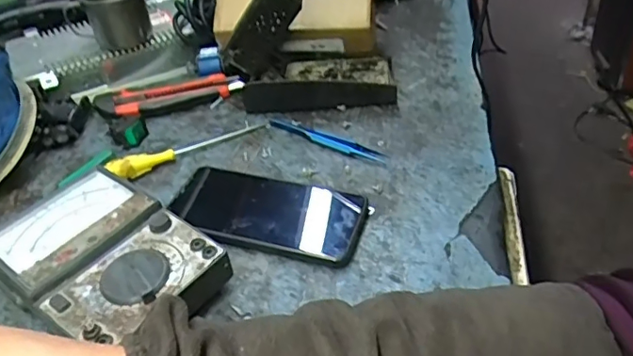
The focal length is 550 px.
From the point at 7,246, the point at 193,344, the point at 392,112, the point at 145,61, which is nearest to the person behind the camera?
the point at 193,344

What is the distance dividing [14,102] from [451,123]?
0.424 metres

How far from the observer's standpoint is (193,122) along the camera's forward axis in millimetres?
592

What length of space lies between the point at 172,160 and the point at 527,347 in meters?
0.381

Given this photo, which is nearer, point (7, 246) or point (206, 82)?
point (7, 246)

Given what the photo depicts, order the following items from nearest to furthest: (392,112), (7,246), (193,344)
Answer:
1. (193,344)
2. (7,246)
3. (392,112)

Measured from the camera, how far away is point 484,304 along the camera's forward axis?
27.9 cm

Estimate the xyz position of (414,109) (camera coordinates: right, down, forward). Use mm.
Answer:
(103, -71, 573)

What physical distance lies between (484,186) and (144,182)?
0.310m

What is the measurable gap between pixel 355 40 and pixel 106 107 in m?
0.279

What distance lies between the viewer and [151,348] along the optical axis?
8.84 inches

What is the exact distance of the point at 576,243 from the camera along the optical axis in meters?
1.347

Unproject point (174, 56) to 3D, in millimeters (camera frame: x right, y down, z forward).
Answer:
(-171, -146, 661)

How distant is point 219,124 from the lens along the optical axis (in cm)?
58.1

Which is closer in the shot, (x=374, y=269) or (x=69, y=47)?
(x=374, y=269)

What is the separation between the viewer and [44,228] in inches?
16.67

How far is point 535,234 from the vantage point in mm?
1366

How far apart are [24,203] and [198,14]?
0.276 metres

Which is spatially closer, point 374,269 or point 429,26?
point 374,269

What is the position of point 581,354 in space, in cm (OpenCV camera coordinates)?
(12.3, 8.2, 25.5)

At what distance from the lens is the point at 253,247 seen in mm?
432

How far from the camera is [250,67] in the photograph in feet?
1.892

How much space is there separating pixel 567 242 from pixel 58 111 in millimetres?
1193
